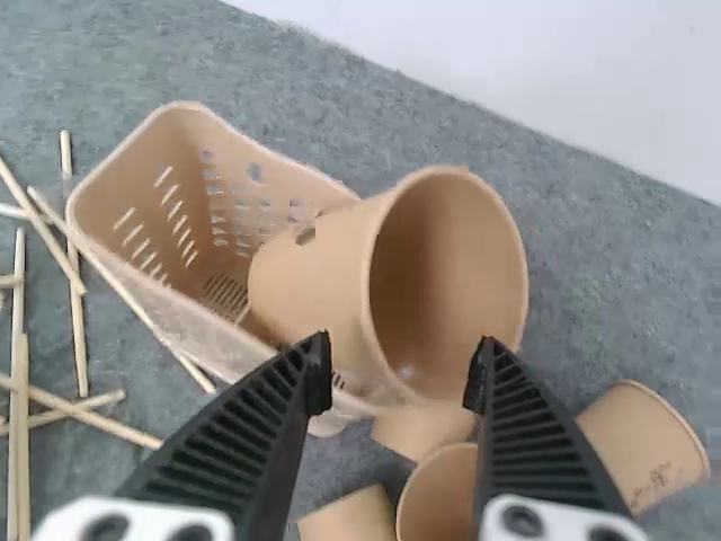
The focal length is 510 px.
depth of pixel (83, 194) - 8.4 in
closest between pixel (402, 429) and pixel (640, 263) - pixel (402, 429)
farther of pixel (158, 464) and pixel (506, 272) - pixel (506, 272)
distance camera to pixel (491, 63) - 16.4 in
